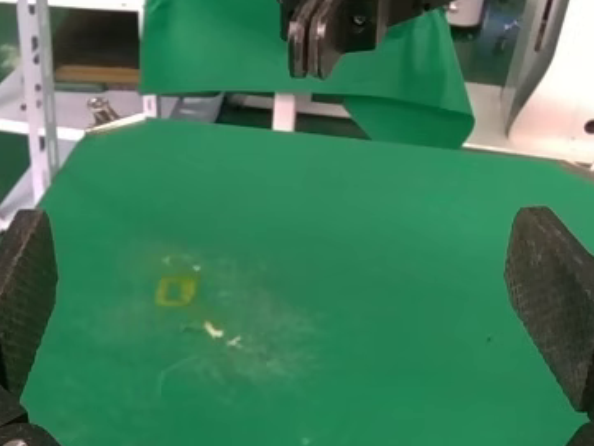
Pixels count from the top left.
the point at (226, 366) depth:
0.539 m
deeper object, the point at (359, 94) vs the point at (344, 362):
The point at (359, 94)
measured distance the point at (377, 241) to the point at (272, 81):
0.778 m
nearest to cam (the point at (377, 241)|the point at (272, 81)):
The point at (377, 241)
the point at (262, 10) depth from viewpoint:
1.312 m
